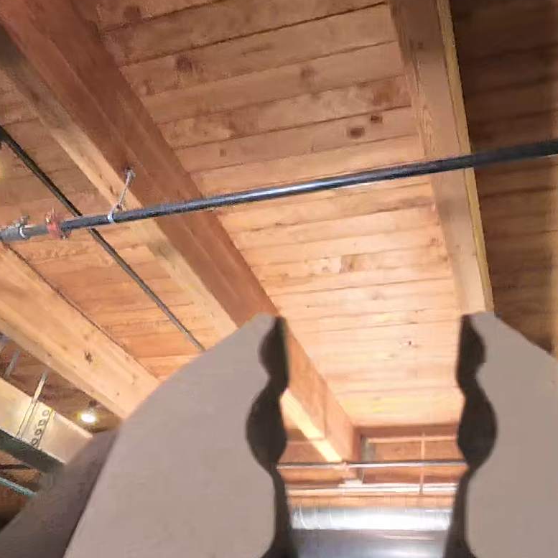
1. Please estimate how far the spot at 244,141 lies from the spot at 190,459. [meters]
2.60 meters.
2. What is the distance between the spot at 107,304 and the spot at 478,74, measured point to point in meters?
2.56 meters.
3. Find the distance between the spot at 527,13 and the camera. [meters]
1.97 meters.
4. What's the additional depth of the spot at 360,496 compared with the spot at 352,136 in meters?
1.77 meters.
5. If you measured straight from the spot at 360,496 to the spot at 352,136 with a ruler, what would you get in meters?
2.90 meters.
